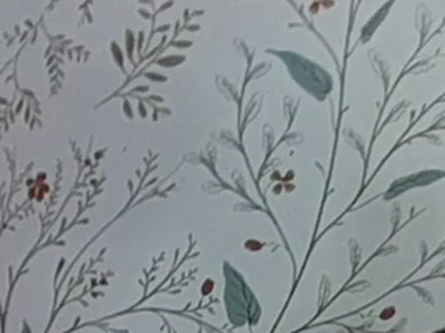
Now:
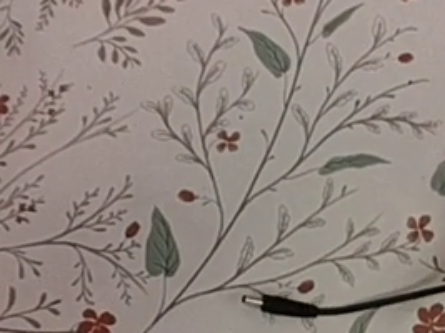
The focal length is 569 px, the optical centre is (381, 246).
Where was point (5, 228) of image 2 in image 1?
[84, 305]
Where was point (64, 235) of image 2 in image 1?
[142, 302]
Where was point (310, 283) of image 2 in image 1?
[391, 309]
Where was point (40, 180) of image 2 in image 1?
[104, 253]
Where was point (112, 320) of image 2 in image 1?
out of view
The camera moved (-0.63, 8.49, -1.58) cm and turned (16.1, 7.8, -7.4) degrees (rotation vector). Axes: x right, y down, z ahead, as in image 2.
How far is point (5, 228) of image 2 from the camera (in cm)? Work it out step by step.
Match in image 1: (84, 305)
Lens distortion: too large to triangulate
Depth by eye ≈ 23.9 cm
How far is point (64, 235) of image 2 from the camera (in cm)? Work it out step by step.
Match in image 1: (142, 302)
Lens distortion: too large to triangulate
Depth by eye ≈ 24.5 cm
